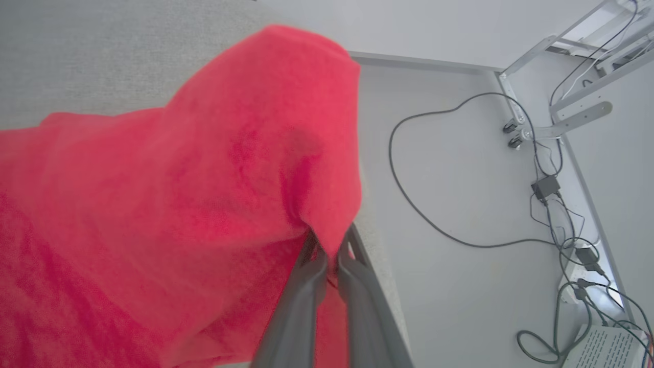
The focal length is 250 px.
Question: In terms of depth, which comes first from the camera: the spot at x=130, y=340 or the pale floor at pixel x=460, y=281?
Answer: Depth-wise, of the spot at x=130, y=340 and the pale floor at pixel x=460, y=281, the nearer is the spot at x=130, y=340.

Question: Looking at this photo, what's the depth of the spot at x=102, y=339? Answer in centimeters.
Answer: The distance between the lens and the spot at x=102, y=339 is 14.5 cm.

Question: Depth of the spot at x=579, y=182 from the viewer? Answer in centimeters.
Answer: From the lens, the spot at x=579, y=182 is about 85.9 cm away.

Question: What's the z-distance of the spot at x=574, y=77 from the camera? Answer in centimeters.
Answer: Relative to the camera, the spot at x=574, y=77 sits at a depth of 104.6 cm.

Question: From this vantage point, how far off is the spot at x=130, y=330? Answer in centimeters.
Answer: The distance between the lens and the spot at x=130, y=330 is 14.8 cm.

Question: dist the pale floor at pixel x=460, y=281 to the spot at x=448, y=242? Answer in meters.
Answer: A straight line from the pale floor at pixel x=460, y=281 to the spot at x=448, y=242 would be 0.102 m long.

